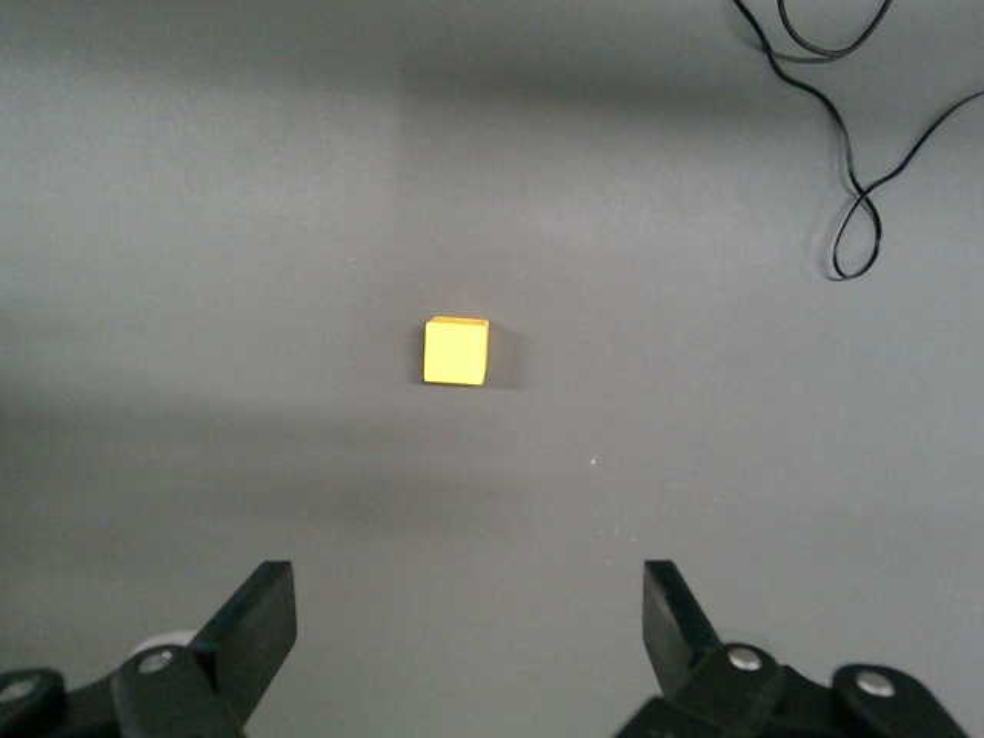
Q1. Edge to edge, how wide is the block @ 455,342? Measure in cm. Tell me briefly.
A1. About 5.1 cm, judging by the image.

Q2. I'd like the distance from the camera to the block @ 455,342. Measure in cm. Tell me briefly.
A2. 49.0 cm, roughly.

